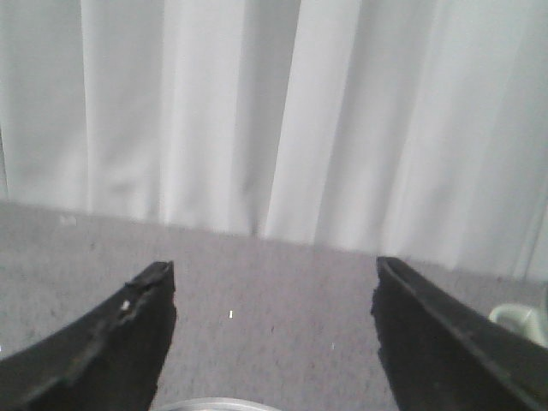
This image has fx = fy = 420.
Does the surface at column 112, row 160 appear deeper in the image than the surface at column 332, row 347? Yes.
Does the surface at column 297, row 157 appear deeper in the image than the surface at column 485, row 36? Yes.
Does the surface at column 98, row 25 appear deeper in the image than the surface at column 164, row 178? No.
Is the gap between the camera and the surface at column 104, row 78 smaller than 80 cm? Yes.
Q: distance between the surface at column 297, row 157 and the surface at column 104, row 78 (cm)? Close to 29.6 cm.
